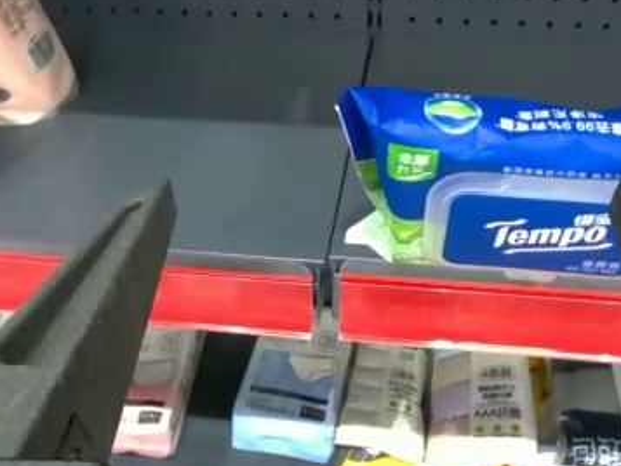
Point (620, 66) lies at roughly 46.9 centimeters from the camera.
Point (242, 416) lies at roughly 69.0 centimeters from the camera.
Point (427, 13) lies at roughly 50.5 centimeters from the camera.
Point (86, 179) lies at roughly 40.9 centimeters from the camera.
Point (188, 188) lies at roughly 39.2 centimeters from the camera.
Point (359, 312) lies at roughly 34.5 centimeters from the camera.
